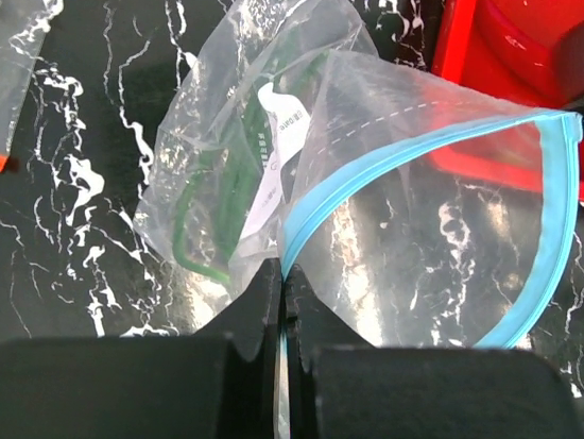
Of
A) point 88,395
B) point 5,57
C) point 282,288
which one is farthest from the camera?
point 5,57

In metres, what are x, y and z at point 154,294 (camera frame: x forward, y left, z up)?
(0.352, 0.117, -0.064)

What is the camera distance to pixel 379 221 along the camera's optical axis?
37.5cm

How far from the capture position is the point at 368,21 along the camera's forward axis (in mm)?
349

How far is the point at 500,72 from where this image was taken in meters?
0.35

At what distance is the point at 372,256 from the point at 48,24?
335mm

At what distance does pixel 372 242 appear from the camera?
0.37 m

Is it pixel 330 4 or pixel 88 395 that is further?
pixel 330 4

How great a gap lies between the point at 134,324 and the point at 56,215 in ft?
0.37

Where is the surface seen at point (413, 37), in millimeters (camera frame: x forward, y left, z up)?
(352, -104, 156)

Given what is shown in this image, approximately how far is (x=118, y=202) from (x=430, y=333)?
0.29 m

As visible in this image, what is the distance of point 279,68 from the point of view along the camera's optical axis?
0.35 metres

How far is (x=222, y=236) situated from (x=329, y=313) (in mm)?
259

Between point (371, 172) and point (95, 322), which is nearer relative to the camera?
point (371, 172)

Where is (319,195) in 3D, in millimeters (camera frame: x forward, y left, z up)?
(130, -8, 8)

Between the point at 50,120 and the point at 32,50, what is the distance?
5.8cm

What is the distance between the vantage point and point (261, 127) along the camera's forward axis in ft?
1.11

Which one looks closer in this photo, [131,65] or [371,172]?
[371,172]

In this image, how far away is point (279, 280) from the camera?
0.416 feet

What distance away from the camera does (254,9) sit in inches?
13.45

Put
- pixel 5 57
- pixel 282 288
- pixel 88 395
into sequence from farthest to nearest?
pixel 5 57, pixel 282 288, pixel 88 395

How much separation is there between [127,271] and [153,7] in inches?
8.70

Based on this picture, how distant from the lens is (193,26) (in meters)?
0.34
